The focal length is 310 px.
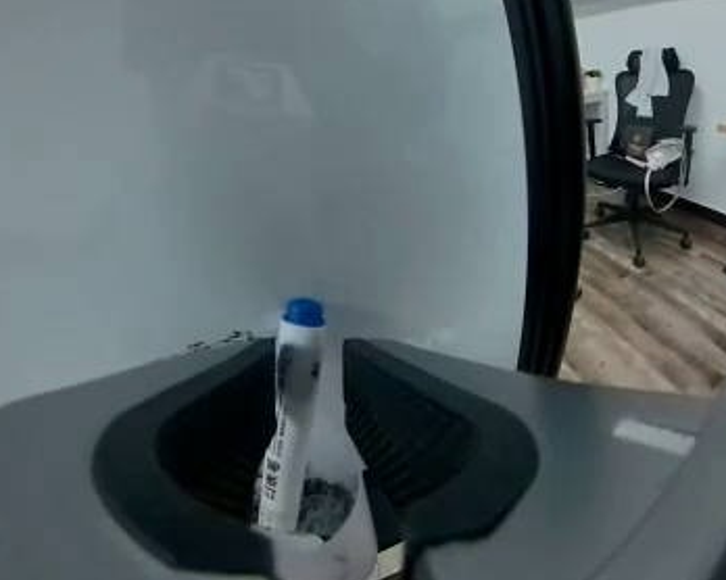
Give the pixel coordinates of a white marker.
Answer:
(301, 445)

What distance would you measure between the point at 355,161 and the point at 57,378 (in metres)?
0.148

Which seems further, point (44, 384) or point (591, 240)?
point (591, 240)

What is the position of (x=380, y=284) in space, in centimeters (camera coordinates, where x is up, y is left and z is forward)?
(0.2, -0.8, 13.7)

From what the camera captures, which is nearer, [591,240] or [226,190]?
[226,190]

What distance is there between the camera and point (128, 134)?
0.227ft

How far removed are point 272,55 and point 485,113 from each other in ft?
0.313

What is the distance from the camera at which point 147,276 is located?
3.68 inches

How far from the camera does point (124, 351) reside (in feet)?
0.338

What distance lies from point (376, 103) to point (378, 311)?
88 mm

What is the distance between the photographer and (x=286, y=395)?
12.0 centimetres

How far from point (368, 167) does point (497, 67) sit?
3.12 inches

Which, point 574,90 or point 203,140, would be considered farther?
point 574,90

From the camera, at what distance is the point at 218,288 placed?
0.107 metres

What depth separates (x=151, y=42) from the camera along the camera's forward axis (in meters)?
0.058

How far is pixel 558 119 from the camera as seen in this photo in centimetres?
13.4

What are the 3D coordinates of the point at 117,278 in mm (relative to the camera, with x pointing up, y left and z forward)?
(-1, 82, 89)

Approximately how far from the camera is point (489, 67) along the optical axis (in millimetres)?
112
